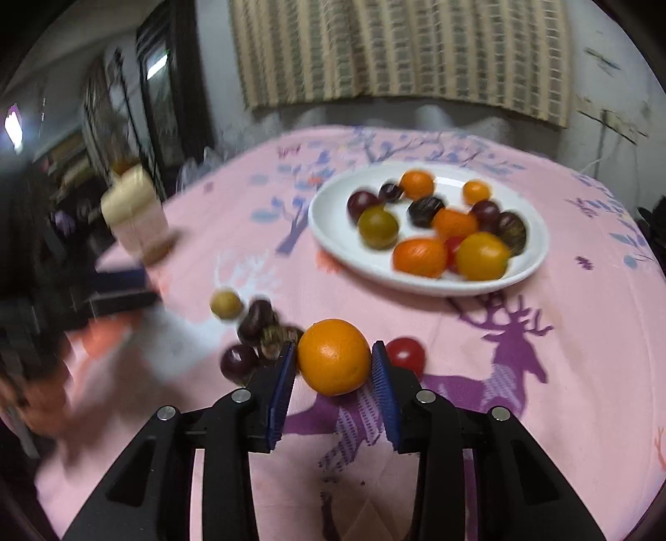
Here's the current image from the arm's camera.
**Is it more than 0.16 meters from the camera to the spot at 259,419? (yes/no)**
No

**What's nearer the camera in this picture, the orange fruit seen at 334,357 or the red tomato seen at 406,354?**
The orange fruit

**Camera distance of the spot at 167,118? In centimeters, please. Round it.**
Approximately 109 centimeters

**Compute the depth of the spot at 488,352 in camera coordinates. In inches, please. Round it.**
Approximately 6 inches

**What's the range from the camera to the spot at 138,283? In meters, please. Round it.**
Approximately 0.18 meters

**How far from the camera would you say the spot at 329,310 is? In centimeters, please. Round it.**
Approximately 20 centimeters

